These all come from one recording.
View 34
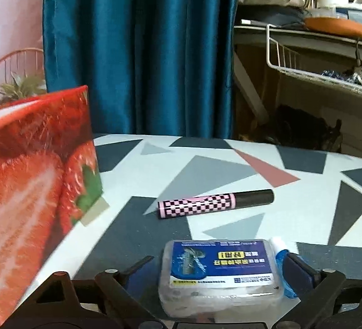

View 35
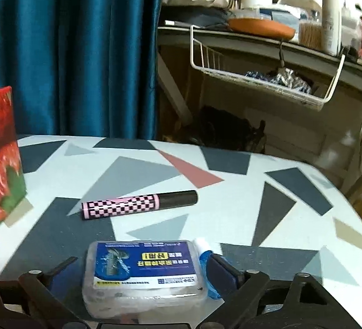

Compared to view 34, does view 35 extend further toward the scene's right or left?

right

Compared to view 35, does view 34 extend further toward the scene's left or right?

left

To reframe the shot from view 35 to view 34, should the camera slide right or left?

left

